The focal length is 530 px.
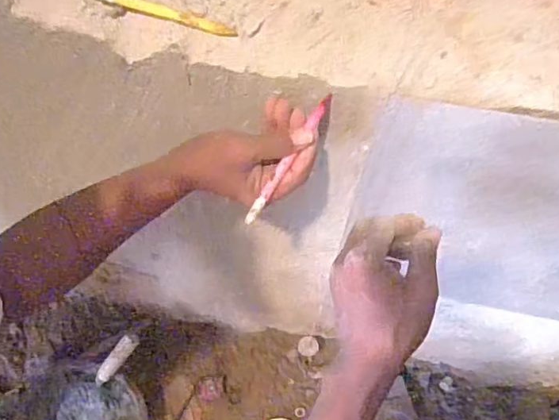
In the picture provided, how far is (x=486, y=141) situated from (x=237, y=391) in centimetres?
100.6

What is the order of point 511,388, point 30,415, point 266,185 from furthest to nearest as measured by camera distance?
1. point 511,388
2. point 30,415
3. point 266,185

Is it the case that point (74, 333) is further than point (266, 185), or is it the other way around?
point (74, 333)

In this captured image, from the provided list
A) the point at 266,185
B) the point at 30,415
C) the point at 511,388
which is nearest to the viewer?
the point at 266,185

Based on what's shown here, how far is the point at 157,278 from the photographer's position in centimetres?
124.5

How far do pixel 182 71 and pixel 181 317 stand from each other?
878 mm

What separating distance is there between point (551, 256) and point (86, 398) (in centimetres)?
97.1

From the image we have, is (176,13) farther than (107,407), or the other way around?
(107,407)

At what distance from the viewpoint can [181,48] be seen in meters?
0.490

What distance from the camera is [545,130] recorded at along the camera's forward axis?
0.465 m

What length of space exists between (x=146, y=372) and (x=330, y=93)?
95.9 centimetres

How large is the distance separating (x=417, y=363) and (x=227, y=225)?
0.598 metres

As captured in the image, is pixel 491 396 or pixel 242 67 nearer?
pixel 242 67

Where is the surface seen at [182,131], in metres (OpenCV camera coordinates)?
(-0.103, -0.081, 0.571)

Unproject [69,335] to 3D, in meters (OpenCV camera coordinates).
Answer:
(-0.480, 0.286, 1.167)

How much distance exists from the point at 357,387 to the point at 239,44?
0.311 metres

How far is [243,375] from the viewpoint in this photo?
130.8 cm

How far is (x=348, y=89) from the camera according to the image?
1.584ft

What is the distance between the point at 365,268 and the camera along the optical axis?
39.6 cm

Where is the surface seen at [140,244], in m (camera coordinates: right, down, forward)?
(-0.323, 0.083, 1.217)

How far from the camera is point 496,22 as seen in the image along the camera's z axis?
49.5 centimetres

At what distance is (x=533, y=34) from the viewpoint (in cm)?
49.2

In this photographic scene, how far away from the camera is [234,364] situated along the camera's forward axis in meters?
1.310
